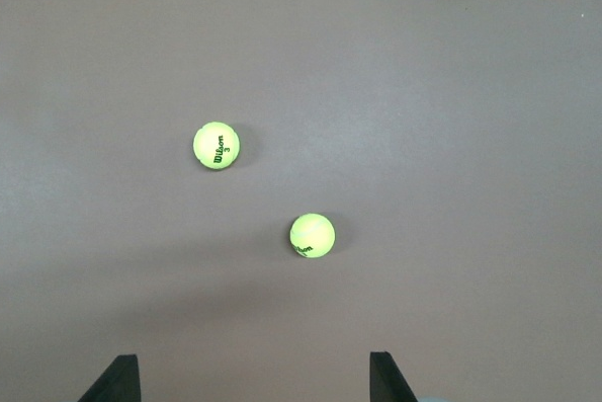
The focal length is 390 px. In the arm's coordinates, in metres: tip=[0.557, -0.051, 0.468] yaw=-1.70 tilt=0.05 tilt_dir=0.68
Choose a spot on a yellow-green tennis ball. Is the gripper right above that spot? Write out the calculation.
Yellow-green tennis ball: at (216, 144)
Where the gripper would land: (282, 231)
Offset right in the picture ≈ -0.093 m
Offset up in the picture ≈ 0.133 m
Picture right, in the arm's axes = (cos(yaw), sin(yaw)) = (cos(-1.70), sin(-1.70)) = (-0.129, -0.992)
Picture up, in the arm's axes = (-sin(yaw), cos(yaw)) = (0.992, -0.129)
Move = offset right × picture right + offset up × picture up = -0.093 × (-0.129, -0.992) + 0.133 × (0.992, -0.129) = (0.144, 0.075) m
Goal = tip + move = (0.557, -0.051) + (0.144, 0.075) = (0.701, 0.024) m
Length of the move = √(0.144² + 0.075²) = 0.162 m
Lined up (within 0.02 m)? 0.162 ≥ 0.02, so no
